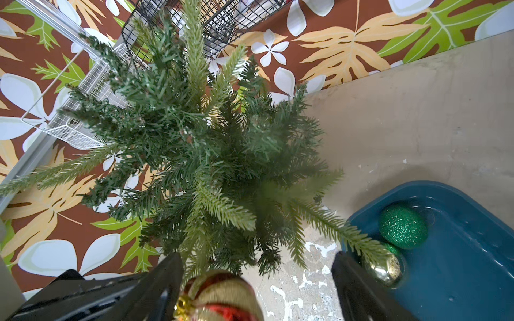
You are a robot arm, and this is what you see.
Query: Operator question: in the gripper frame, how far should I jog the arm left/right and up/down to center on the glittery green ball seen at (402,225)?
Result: Right: 20 cm; down: 10 cm.
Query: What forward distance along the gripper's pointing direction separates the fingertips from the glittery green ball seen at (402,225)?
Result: ~12 cm.
